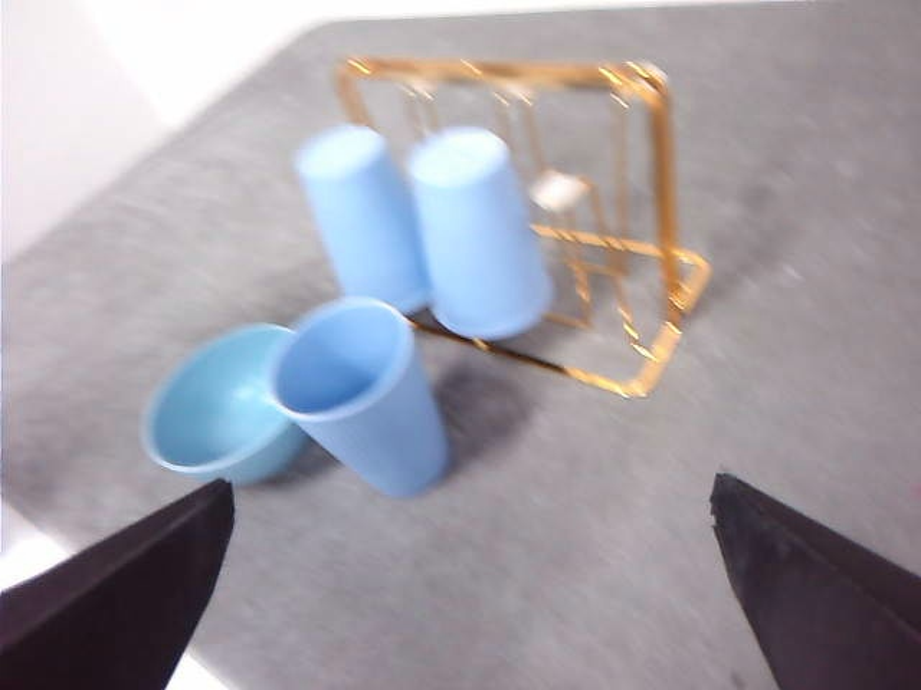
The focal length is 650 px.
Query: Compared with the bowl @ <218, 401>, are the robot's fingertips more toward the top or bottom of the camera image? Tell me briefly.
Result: The robot's fingertips are nearer the bottom of the camera image than the bowl @ <218, 401>.
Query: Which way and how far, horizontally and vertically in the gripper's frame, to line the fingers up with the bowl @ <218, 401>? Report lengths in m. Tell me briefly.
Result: Go 0.186 m to the left and 0.141 m down.
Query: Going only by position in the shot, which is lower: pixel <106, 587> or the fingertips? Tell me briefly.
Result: Pixel <106, 587> is lower in the shot.
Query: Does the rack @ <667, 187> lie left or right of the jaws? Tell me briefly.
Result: The rack @ <667, 187> lies to the gripper's right.
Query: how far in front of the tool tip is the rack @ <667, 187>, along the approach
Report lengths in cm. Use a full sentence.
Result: The rack @ <667, 187> lies ahead of the gripper tips, along the gripper axis, by 25.8 cm.
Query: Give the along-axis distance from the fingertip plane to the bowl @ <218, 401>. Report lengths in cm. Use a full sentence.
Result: The forward distance from the fingertips along the gripper's axis to the bowl @ <218, 401> is 32.5 cm.
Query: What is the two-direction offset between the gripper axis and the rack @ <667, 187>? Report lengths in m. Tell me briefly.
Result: You'd move 0.106 m to the right and 0.023 m up.
